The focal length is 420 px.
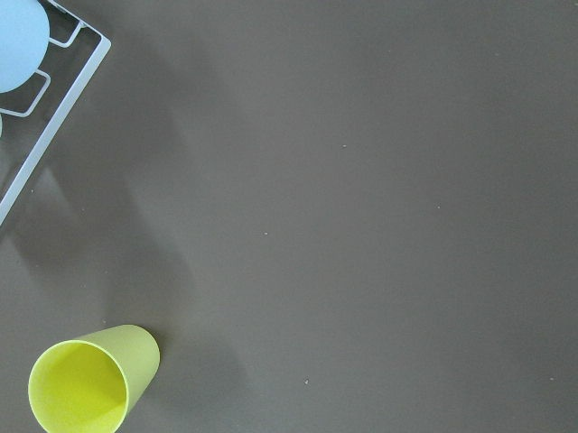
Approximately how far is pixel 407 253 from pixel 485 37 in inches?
7.44

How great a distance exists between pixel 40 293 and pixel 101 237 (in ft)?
0.26

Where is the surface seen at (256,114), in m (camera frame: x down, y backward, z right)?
(-0.090, -0.361, -0.028)

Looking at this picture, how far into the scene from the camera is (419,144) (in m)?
0.35

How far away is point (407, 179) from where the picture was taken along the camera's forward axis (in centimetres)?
35.0

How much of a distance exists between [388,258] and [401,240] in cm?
1.8

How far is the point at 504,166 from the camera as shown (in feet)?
1.13

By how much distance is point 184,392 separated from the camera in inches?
14.52

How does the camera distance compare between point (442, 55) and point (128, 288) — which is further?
point (128, 288)

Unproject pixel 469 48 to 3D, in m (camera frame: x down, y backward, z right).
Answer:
(-0.141, -0.345, 0.148)

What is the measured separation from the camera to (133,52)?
0.37m

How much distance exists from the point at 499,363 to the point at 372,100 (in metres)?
0.24

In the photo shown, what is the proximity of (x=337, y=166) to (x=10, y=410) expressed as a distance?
0.37 metres

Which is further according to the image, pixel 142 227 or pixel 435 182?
pixel 142 227

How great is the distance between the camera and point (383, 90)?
35.1 centimetres

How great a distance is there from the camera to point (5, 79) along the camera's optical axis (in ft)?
0.93

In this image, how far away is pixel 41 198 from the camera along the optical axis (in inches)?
14.91

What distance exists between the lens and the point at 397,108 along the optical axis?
1.149ft

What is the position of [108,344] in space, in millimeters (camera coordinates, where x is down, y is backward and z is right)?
(91, -305, -131)

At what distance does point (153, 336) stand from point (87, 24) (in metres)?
0.28

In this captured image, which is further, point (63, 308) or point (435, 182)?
point (63, 308)
